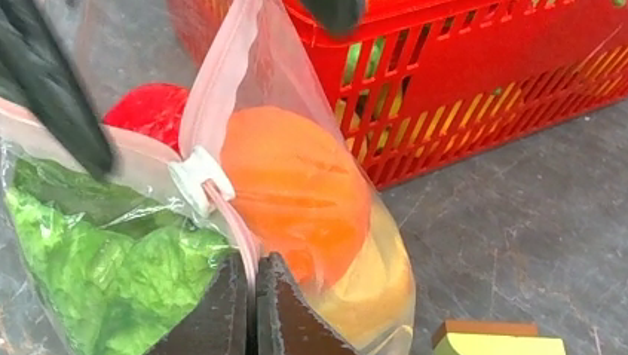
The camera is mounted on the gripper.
Question: is the camera less than 110 centimetres away from the spot at pixel (511, 165)
(Y/N)
Answer: Y

Question: How far do you reckon the spot at pixel (541, 69) is from the spot at pixel (619, 24)?
Answer: 6.0 centimetres

Question: Roughly how much farther back than the spot at pixel (34, 239) is the spot at pixel (547, 30)?
Answer: 24.6 centimetres

Question: Measure the spot at pixel (541, 73) to the spot at pixel (34, 239), straight line.
Answer: 39.9 centimetres

Question: I need to know which of the spot at pixel (619, 24) and the spot at pixel (544, 214) is farther from the camera.
Answer: the spot at pixel (544, 214)

Question: From where this photo was taken, how far away is the spot at pixel (541, 69)?
Answer: 47.1 centimetres

